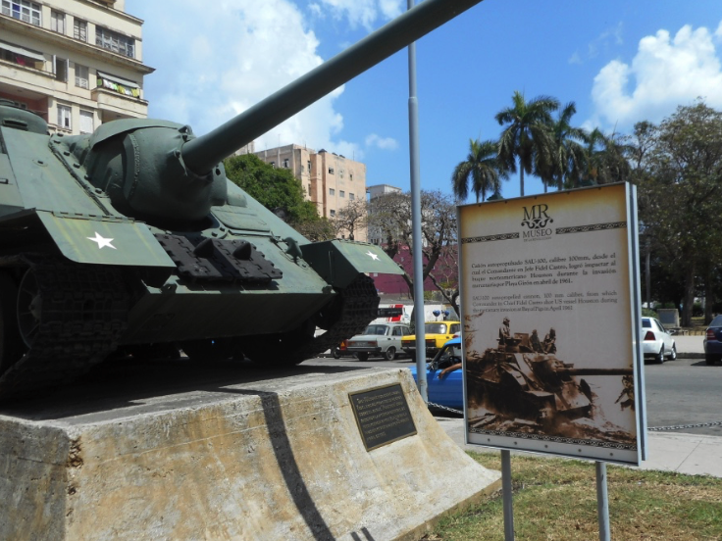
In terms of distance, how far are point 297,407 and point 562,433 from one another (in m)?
2.27

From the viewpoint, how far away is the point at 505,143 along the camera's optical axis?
37.1m

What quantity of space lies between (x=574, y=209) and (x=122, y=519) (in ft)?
9.47

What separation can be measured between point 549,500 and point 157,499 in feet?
9.56

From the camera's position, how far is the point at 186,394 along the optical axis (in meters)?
5.46

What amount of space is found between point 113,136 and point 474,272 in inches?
145

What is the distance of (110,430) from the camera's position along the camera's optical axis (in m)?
4.08

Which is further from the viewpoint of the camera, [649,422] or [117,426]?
[649,422]

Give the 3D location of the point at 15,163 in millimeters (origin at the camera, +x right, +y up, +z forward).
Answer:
(-2809, 872, 5858)

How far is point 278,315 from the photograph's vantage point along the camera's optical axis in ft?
21.7

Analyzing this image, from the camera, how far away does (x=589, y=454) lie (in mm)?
3419

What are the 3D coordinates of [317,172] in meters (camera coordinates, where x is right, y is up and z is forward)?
(-4.35, 9.81, 71.92)

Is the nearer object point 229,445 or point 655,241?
point 229,445

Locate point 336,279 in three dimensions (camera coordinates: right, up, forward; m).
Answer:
(-0.23, -0.09, 6.91)

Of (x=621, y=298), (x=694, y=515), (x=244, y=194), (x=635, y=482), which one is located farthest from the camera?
(x=244, y=194)

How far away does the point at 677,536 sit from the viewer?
4.55m

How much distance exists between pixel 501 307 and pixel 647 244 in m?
39.7

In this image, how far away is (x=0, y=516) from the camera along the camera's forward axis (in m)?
4.10

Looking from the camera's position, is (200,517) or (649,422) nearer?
(200,517)

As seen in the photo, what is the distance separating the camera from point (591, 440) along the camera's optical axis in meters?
3.41

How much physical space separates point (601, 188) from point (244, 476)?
2.79 meters

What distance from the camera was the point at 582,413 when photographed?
3.44 metres

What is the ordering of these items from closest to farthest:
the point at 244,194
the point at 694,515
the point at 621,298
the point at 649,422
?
the point at 621,298 → the point at 694,515 → the point at 244,194 → the point at 649,422
